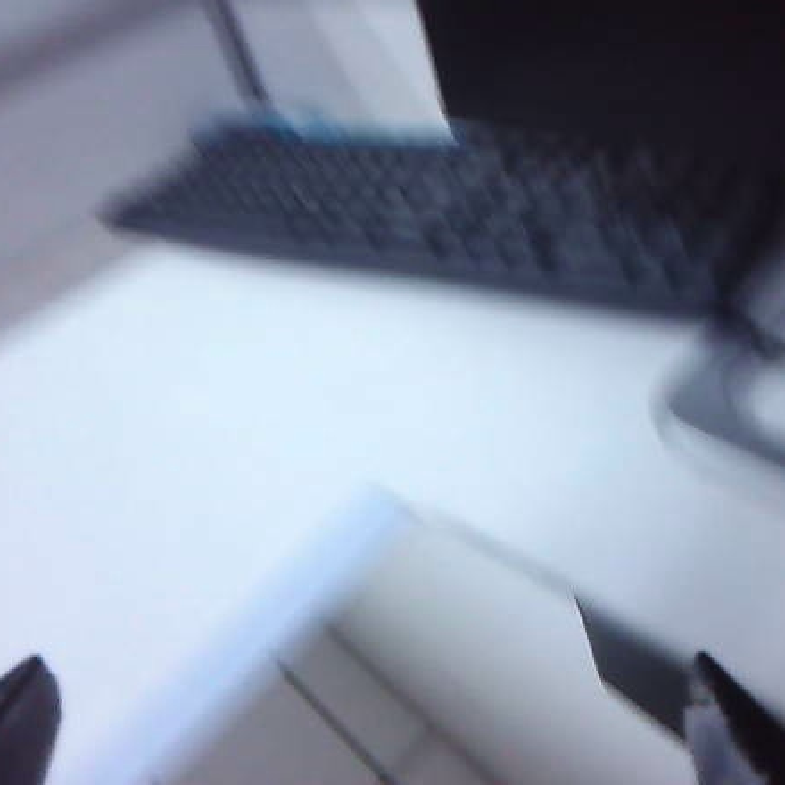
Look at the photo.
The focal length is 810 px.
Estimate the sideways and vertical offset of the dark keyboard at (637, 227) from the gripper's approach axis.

It's 92 millimetres right and 67 millimetres down in the gripper's frame.

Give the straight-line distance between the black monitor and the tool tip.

Looks like 220 millimetres.

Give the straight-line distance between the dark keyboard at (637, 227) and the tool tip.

Looks like 317 millimetres.

